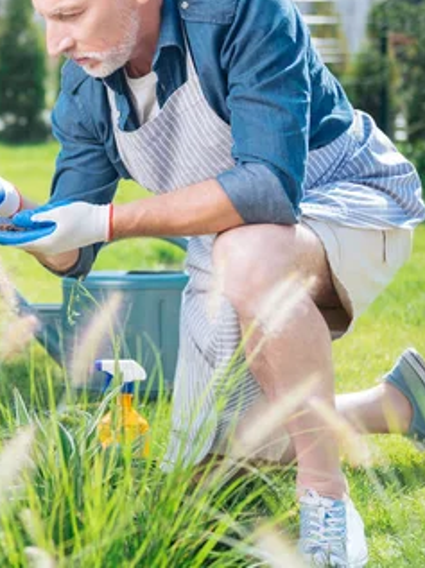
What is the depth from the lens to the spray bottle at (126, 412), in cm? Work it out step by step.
Edge pixels: (121, 358), (124, 443)
Actual size across the view ≈ 14.5 cm
Apparent size = √((124 − 121)² + (443 − 358)²) = 85 px
Focal length ≈ 1300 px
Depth = focal length × actual size ÷ apparent size = 1300 × 14.5 ÷ 85 = 221.8 cm
